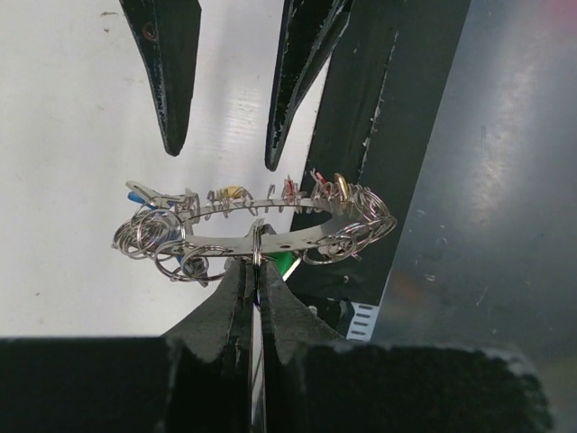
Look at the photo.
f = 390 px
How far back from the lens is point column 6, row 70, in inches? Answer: 15.3 in
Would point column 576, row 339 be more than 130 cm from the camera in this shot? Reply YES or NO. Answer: NO
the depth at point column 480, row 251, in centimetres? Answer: 47.5 cm
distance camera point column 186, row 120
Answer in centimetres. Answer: 17.4 cm
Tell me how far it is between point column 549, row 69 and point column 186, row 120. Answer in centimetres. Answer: 44.1 cm
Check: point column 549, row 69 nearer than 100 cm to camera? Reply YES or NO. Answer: YES
